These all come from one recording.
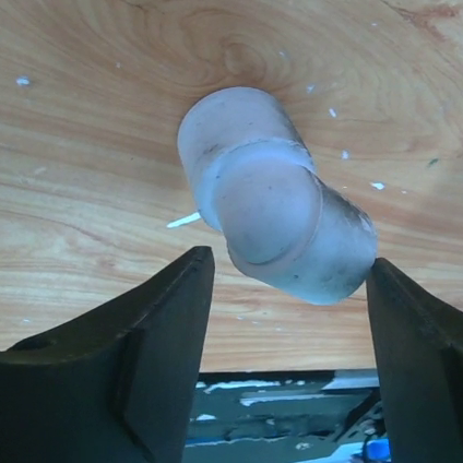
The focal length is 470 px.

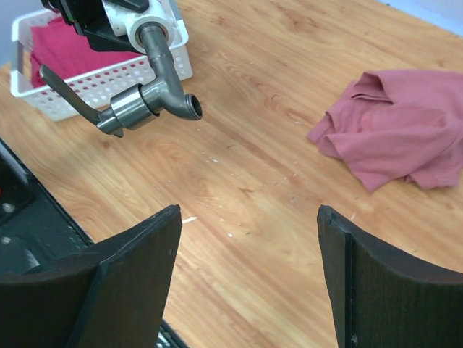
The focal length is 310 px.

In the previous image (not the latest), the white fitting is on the right.
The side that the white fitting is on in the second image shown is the left.
